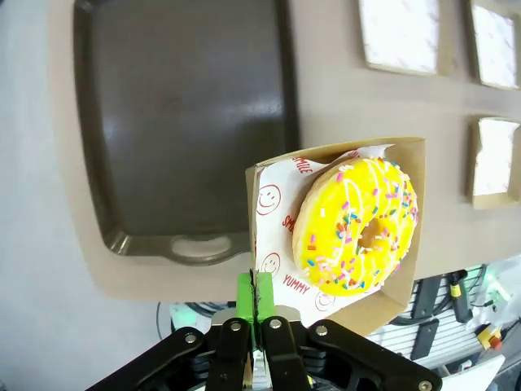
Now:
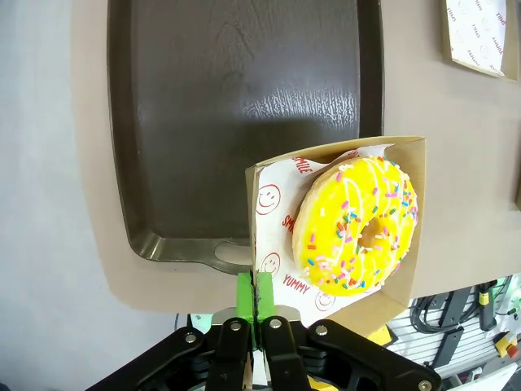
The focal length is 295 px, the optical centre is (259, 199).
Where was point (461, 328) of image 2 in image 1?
[436, 320]
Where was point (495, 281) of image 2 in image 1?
[464, 271]
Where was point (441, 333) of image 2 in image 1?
[415, 325]
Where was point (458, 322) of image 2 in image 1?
[432, 315]
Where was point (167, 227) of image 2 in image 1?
[134, 227]
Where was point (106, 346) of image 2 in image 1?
[107, 350]
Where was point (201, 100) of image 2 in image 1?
[152, 123]
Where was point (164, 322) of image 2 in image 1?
[161, 324]
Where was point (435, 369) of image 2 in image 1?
[417, 361]
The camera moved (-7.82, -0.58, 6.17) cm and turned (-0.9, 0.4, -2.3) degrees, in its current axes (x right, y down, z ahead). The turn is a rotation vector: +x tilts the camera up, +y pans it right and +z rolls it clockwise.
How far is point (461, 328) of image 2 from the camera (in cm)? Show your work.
Same point in image 1: (436, 320)
Lens distortion: too large to triangulate
Estimated depth ≈ 61.5 cm
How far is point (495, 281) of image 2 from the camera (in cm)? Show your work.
Same point in image 1: (464, 271)
Lens distortion: too large to triangulate
Estimated depth ≈ 53.0 cm
